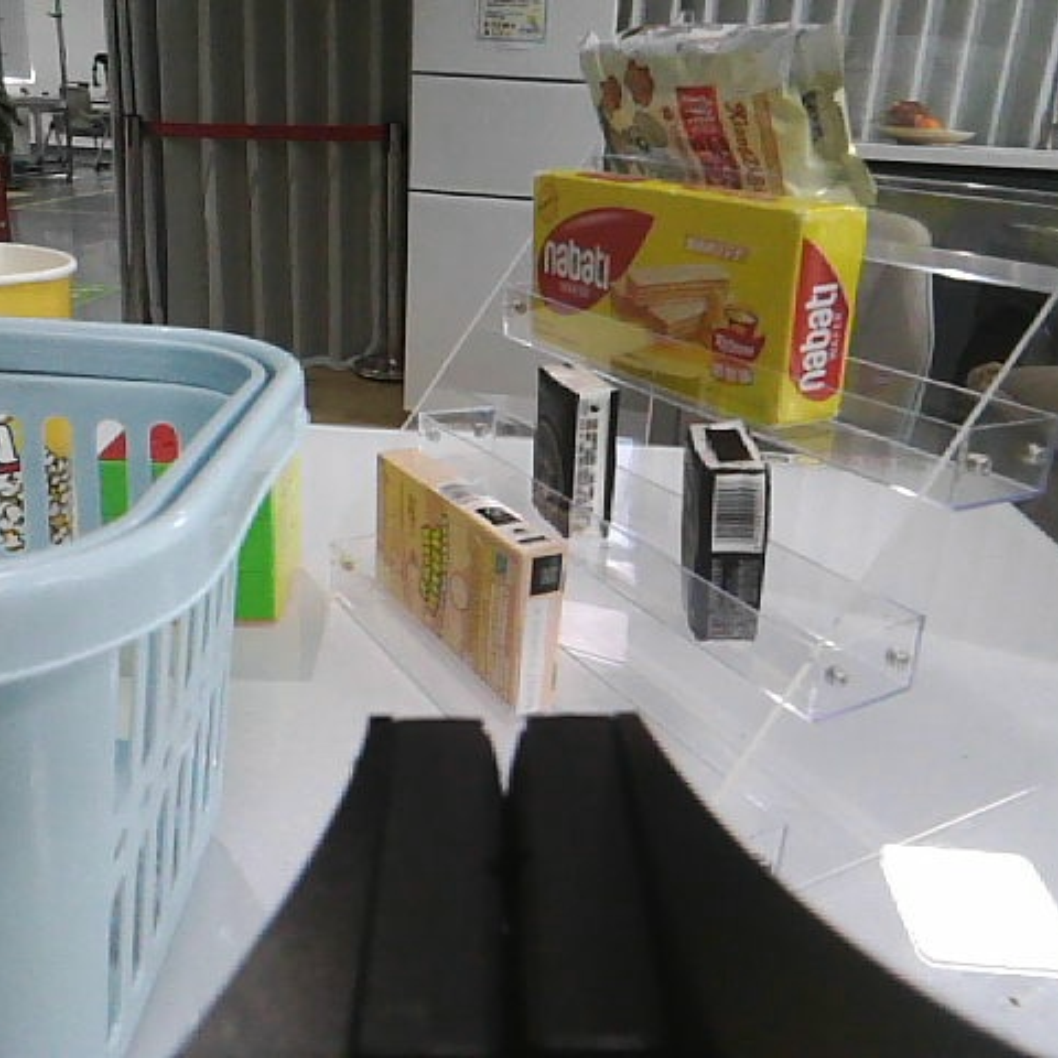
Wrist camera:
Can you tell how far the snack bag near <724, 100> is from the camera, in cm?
It's about 49.7 cm away.
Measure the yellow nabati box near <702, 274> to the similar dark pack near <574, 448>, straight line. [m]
My estimate is 0.096 m.
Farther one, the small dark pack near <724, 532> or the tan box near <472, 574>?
The tan box lies farther out.
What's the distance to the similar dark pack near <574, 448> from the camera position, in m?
Looks like 0.499 m.
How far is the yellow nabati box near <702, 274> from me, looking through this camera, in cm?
Roughly 48.2 cm from the viewpoint.
